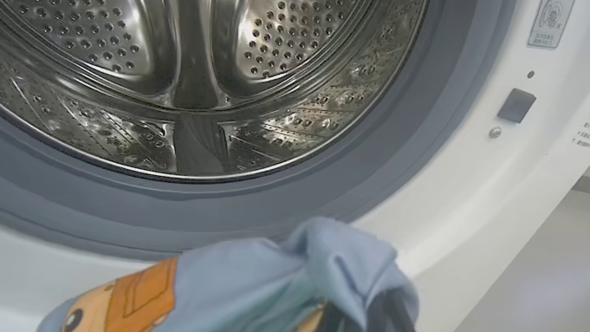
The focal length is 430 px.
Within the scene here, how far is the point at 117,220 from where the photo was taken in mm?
273

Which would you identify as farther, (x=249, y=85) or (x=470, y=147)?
(x=249, y=85)

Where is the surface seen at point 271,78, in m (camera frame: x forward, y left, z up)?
(0.632, 0.031, 0.123)

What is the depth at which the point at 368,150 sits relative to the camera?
0.32m

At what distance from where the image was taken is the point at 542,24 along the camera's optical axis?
0.25 meters

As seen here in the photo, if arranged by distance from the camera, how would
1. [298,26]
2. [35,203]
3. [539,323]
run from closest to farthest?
[35,203] → [298,26] → [539,323]

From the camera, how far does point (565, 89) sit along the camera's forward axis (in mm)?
272

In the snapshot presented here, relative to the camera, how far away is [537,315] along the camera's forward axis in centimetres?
79.8

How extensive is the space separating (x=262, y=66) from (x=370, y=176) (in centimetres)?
36.9

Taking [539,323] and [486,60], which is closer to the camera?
[486,60]

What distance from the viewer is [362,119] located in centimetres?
35.3

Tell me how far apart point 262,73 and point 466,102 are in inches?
15.73

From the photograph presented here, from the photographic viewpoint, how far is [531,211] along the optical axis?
32.7 cm

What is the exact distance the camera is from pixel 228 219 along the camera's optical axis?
1.011ft

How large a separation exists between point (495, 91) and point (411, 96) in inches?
2.31

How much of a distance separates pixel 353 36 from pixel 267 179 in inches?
13.20

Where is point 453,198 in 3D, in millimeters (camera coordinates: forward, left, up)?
(321, -124, -24)
